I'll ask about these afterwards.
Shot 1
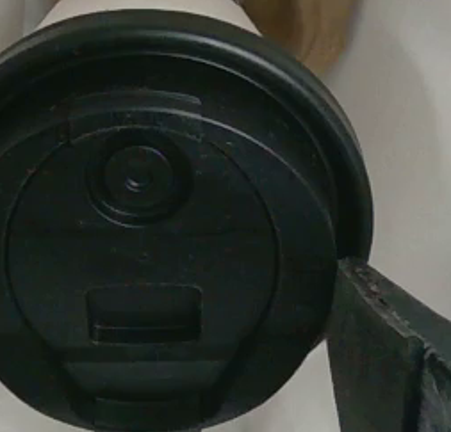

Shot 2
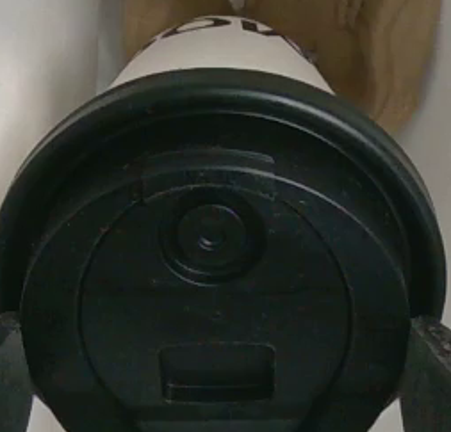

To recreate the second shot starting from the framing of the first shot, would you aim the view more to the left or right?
Left.
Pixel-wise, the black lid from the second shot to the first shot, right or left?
Left.
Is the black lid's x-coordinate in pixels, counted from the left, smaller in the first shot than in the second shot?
Yes.
